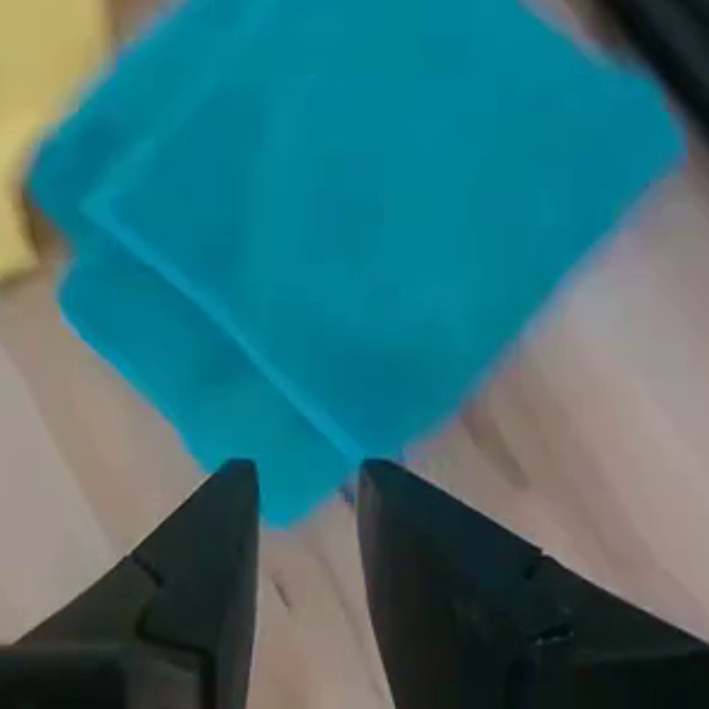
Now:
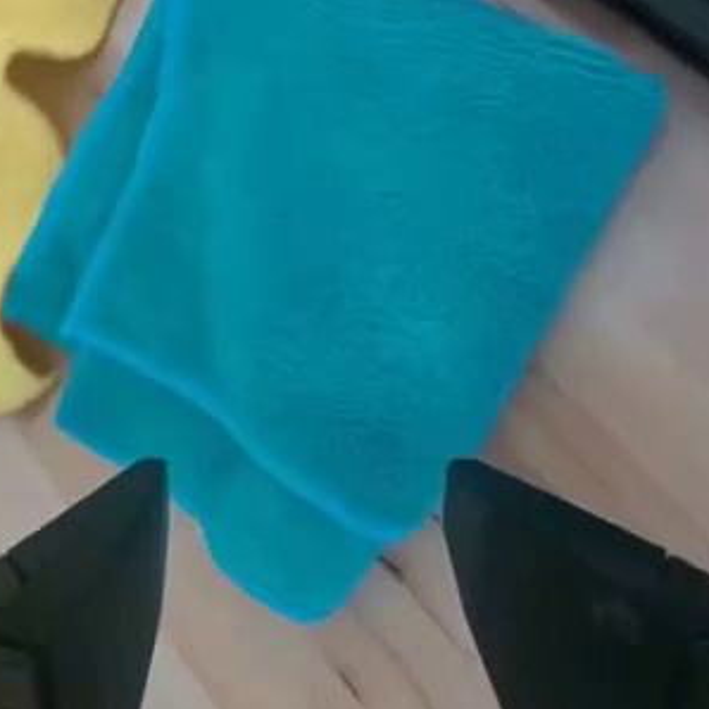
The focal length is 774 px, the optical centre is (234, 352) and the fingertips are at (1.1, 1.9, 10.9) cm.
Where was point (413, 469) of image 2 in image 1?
[408, 409]
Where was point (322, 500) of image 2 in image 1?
[321, 422]
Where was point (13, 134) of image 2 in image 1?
[62, 8]
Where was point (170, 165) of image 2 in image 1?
[229, 90]
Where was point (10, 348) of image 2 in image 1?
[16, 219]
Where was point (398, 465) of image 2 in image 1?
[394, 404]
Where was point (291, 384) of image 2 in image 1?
[314, 316]
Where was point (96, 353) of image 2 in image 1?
[114, 245]
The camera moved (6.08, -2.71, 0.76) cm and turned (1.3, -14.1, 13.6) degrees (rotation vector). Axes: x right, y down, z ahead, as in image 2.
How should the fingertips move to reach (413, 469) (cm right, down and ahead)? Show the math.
Match in image 1: (408, 409)
Lens distortion: small
Corrected for the turn = (408, 409) rotated by (-1.3, 14.1, -13.6) degrees = (635, 362)
Disparity in x = 635 − 413 = 222 px
Pixels from centre = 635 − 234 = 401 px
Depth = (focal length × move right − pixels from centre × move ahead) / disparity = (774 × 6.08 − 401 × 0.76) / 222 = (4705.92 − 304.76) / 222 = 4401.16 / 222 = 19.8 cm
Right of the camera = (x − centre x) × depth / focal length = (413 − 234) × 19.8 / 774 = 4.6 cm
Down from the camera = (y − centre y) × depth / focal length = (469 − 352) × 19.8 / 774 = 3.0 cm
From the fingertips = (right, down, depth) − fingertips = (4.6, 3.0, 19.8) − (1.1, 1.9, 10.9) = (3.5, 1.1, 8.9) cm
Would closing now pinch that exact spot? no
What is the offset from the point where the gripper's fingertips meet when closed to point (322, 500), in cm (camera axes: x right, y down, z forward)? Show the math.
Match in image 1: (321, 422)
Lens distortion: small
Corrected for the turn = (321, 422) rotated by (-1.3, 14.1, -13.6) degrees = (540, 397)
Disparity in x = 540 − 322 = 218 px
Pixels from centre = 540 − 234 = 306 px
Depth = (focal length × move right − pixels from centre × move ahead) / disparity = (774 × 6.08 − 306 × 0.76) / 218 = (4705.92 − 232.56) / 218 = 4473.36 / 218 = 20.5 cm
Right of the camera = (x − centre x) × depth / focal length = (322 − 234) × 20.5 / 774 = 2.3 cm
Down from the camera = (y − centre y) × depth / focal length = (500 − 352) × 20.5 / 774 = 3.9 cm
From the fingertips = (right, down, depth) − fingertips = (2.3, 3.9, 20.5) − (1.1, 1.9, 10.9) = (1.2, 2.0, 9.6) cm
Would closing now pinch that exact spot? no
